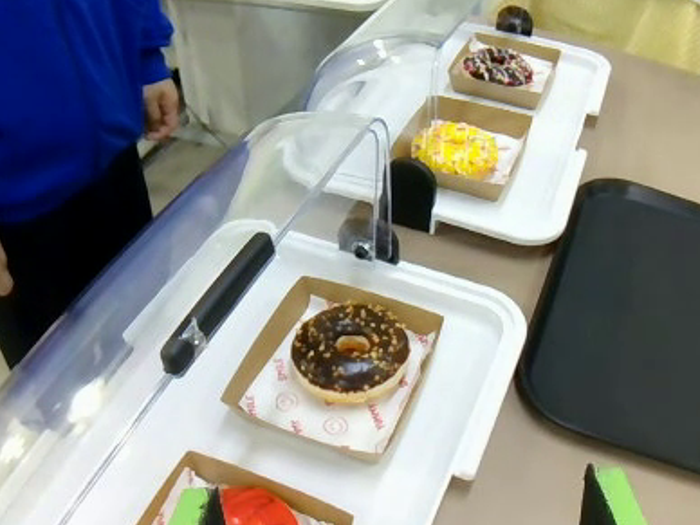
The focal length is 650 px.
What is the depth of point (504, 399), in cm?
51.2
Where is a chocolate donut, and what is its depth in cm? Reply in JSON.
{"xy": [350, 349], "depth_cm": 51.2}
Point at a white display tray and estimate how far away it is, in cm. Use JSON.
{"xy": [11, 507], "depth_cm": 42.3}
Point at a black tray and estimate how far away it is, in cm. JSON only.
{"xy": [664, 354], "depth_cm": 54.0}
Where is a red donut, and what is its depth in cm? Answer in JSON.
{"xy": [258, 520], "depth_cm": 39.9}
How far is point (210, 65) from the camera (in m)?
1.422
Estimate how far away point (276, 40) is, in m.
1.328
